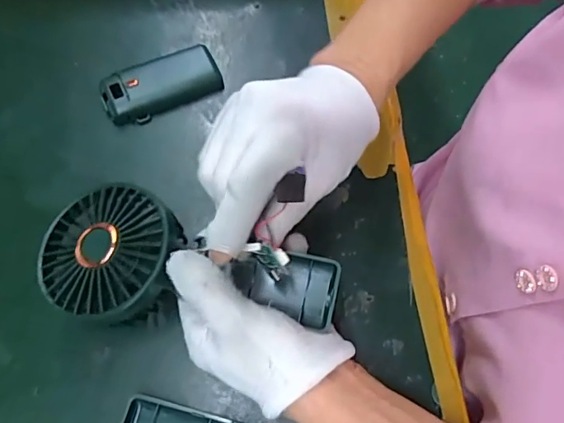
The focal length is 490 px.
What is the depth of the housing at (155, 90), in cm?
39.9
